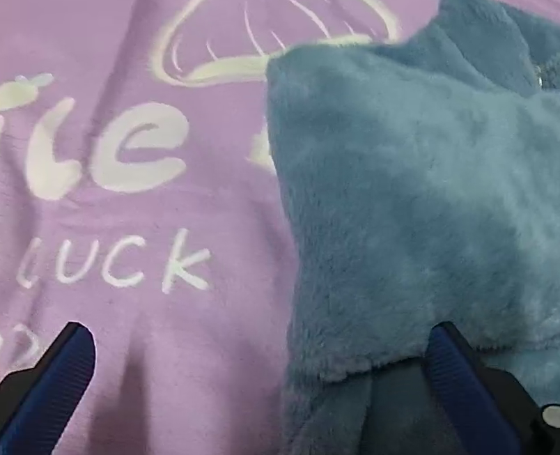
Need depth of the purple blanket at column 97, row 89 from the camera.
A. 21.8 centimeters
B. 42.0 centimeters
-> A
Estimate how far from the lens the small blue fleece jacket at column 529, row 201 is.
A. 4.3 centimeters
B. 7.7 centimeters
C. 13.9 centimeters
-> C
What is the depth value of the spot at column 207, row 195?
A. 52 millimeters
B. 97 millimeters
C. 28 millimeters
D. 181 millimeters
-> D
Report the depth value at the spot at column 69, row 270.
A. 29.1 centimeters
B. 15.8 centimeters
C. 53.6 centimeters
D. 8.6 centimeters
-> B
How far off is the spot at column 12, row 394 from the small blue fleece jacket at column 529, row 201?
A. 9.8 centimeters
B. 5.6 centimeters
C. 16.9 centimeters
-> C
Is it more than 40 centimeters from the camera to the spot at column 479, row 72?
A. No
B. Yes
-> A
